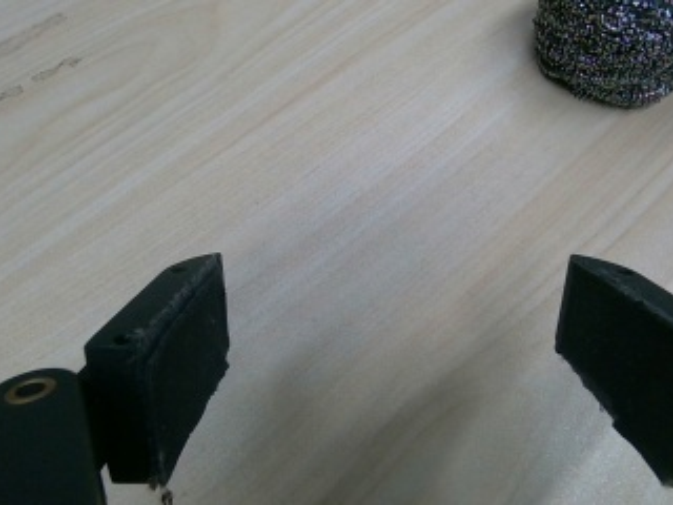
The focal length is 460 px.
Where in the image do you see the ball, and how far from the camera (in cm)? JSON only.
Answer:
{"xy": [634, 49], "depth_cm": 13.6}

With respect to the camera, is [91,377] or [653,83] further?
[653,83]

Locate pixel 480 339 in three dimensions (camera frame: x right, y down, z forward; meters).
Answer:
(0.041, 0.025, 0.130)

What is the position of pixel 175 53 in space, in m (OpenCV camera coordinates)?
(-0.062, -0.077, 0.179)

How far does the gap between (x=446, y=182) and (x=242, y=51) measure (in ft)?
0.31

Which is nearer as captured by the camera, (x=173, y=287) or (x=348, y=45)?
(x=173, y=287)

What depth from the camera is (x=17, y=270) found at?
0.477ft

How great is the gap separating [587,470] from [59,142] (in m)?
0.20

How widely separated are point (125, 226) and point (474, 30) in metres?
0.15

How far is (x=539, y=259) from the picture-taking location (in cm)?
13.9

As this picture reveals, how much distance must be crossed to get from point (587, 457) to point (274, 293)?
9.7 centimetres

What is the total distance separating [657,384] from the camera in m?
0.07

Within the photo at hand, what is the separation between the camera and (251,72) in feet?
0.57

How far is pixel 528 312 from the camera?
132 mm

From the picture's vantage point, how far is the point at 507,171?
151 millimetres

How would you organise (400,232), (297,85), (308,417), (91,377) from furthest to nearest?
(297,85), (400,232), (308,417), (91,377)

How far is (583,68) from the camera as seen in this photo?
149 millimetres

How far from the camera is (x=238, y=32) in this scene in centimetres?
18.2
